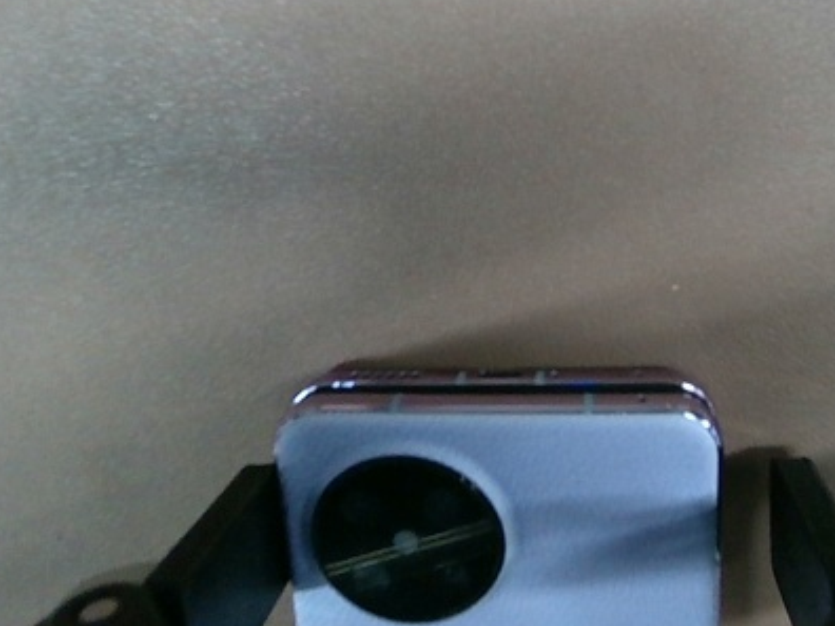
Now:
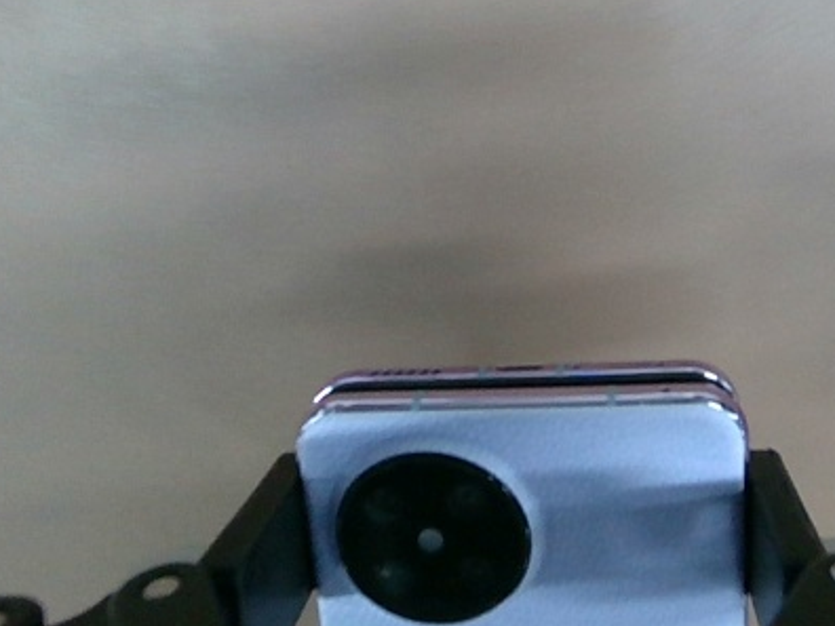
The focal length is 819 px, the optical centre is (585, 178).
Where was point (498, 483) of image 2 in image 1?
moved
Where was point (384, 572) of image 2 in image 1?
moved
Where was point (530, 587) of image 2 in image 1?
moved
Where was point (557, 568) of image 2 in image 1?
moved
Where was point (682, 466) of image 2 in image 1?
moved
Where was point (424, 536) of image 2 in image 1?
moved
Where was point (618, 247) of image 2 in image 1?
out of view
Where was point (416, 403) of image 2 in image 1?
moved
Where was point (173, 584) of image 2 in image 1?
on the gripper
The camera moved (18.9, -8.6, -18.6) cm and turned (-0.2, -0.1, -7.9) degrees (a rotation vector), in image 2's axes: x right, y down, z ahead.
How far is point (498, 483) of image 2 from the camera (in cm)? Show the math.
Match in image 1: it moved, so can't triangulate
Depth ≈ 13.9 cm
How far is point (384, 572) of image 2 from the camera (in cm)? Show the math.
Match in image 1: it moved, so can't triangulate
Depth ≈ 14.2 cm
